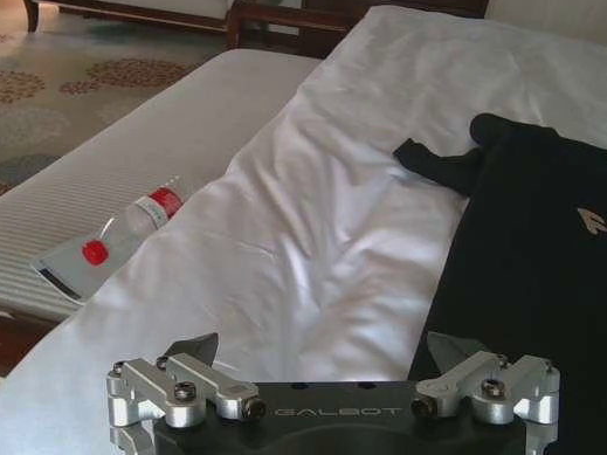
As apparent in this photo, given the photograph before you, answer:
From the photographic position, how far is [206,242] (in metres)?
0.39

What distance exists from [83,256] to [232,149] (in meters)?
0.44

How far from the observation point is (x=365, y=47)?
1.11 metres

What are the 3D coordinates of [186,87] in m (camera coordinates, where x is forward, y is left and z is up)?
(1.293, 0.328, 0.393)

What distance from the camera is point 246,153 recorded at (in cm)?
58.7

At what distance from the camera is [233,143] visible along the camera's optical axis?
1012 millimetres

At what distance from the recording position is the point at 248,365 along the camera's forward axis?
0.31 metres

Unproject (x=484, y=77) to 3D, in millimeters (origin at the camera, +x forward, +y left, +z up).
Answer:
(935, -366, 302)

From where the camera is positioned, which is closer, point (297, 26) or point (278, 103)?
point (278, 103)

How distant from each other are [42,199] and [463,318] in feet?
2.32

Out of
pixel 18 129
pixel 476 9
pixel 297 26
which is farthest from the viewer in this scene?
pixel 476 9

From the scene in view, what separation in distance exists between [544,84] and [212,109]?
29.64 inches

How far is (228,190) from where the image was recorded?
48.0 centimetres

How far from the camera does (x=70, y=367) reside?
0.922ft

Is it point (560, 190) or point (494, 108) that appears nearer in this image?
point (560, 190)

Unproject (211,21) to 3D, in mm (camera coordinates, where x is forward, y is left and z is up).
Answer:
(2905, 582, 1294)

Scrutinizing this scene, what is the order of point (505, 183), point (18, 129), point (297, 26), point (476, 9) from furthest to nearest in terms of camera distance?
1. point (476, 9)
2. point (18, 129)
3. point (297, 26)
4. point (505, 183)

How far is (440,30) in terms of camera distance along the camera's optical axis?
1.32 metres

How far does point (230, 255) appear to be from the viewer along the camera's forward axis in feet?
1.26

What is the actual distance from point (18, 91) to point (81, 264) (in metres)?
2.17

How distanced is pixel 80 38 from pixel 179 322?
3.54 m

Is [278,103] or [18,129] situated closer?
[278,103]

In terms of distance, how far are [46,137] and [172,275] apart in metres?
1.91
